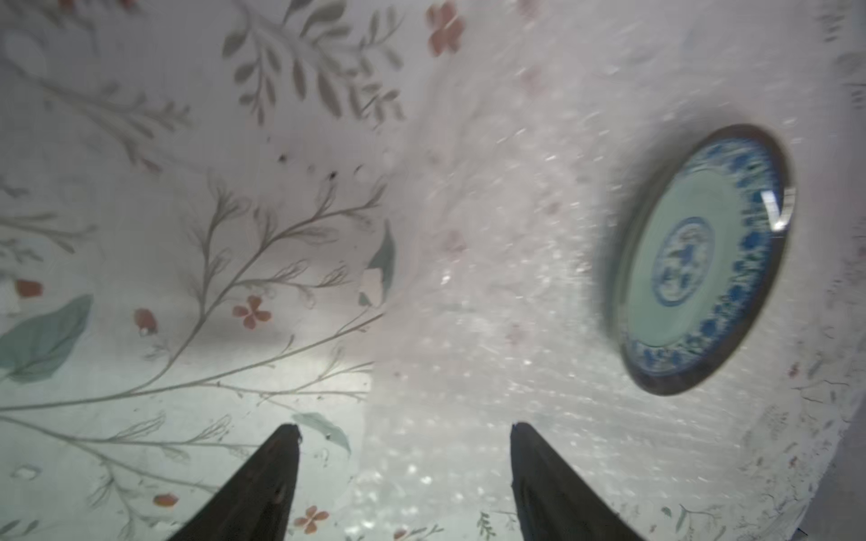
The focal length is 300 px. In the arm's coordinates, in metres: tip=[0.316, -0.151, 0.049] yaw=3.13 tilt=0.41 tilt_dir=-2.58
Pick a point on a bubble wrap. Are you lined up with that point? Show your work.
Bubble wrap: at (575, 93)
Going straight down, the gripper lands at: (388, 368)
Offset right in the picture ~ 0.083 m
Offset up in the picture ~ 0.108 m
Picture right, in the arm's axes = (cos(yaw), sin(yaw)) = (cos(3.13), sin(3.13)) = (-1.000, 0.012)
Picture up, in the arm's axes = (-sin(yaw), cos(yaw)) = (-0.012, -1.000)
Move = offset right * picture right + offset up * picture up = 0.083 * (-1.000, 0.012) + 0.108 * (-0.012, -1.000) = (-0.084, -0.107) m
Goal = tip + move = (0.316, -0.151) + (-0.084, -0.107) = (0.232, -0.258) m
Distance to move = sqrt((-0.084)**2 + (-0.107)**2) = 0.136 m
Lined up (within 0.02 m)? 0.136 >= 0.02, so no
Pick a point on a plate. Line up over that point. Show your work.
Plate: at (711, 224)
Going straight down, the gripper lands at: (388, 368)
Offset right in the picture ~ 0.191 m
Offset up in the picture ~ 0.051 m
Picture right, in the arm's axes = (cos(yaw), sin(yaw)) = (cos(3.13), sin(3.13)) = (-1.000, 0.012)
Picture up, in the arm's axes = (-sin(yaw), cos(yaw)) = (-0.012, -1.000)
Move = offset right * picture right + offset up * picture up = 0.191 * (-1.000, 0.012) + 0.051 * (-0.012, -1.000) = (-0.192, -0.049) m
Goal = tip + move = (0.316, -0.151) + (-0.192, -0.049) = (0.124, -0.200) m
Distance to move = sqrt((-0.192)**2 + (-0.049)**2) = 0.198 m
Already lined up (within 0.02 m)? 0.198 >= 0.02, so no
